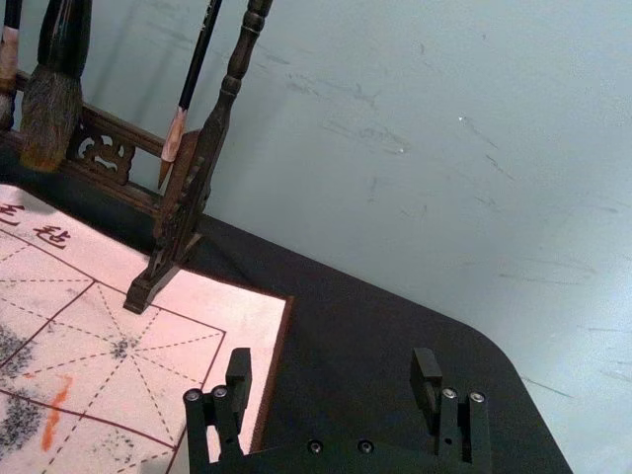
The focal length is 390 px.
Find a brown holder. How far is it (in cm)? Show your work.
Position in the image: (102, 162)
Opposite edges: (81, 119), (216, 160)
Apparent size = sqrt((216 - 81)**2 + (160 - 119)**2) = 141 px
Actual size ~ 10.0 cm
Distance from the camera = focal length * actual size / apparent size = 390 * 10.0 / 141 = 27.7 cm
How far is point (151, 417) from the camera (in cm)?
21.2
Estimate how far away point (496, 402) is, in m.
0.358
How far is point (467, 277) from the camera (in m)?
0.444
